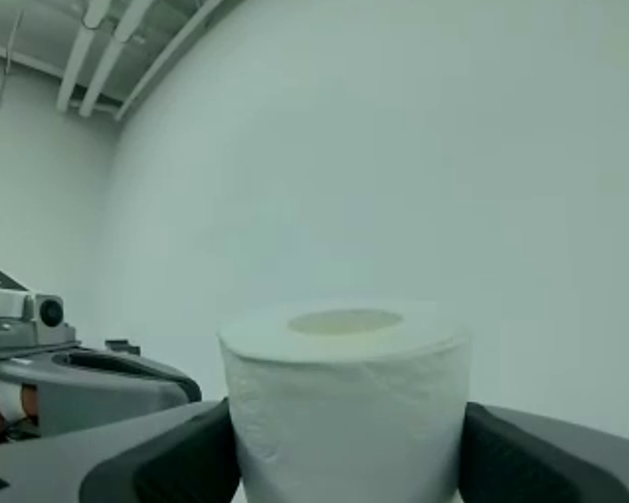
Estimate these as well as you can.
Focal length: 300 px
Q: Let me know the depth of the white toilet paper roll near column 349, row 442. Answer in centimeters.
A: Estimated at 6.3 cm.
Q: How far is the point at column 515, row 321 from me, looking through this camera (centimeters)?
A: About 31.0 cm.
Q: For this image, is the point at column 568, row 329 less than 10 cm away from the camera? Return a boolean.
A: False
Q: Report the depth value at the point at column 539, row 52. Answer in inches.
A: Somewhere near 12.6 in.
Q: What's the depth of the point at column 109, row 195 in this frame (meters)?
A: Around 1.842 m.
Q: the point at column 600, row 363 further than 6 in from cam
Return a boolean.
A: True
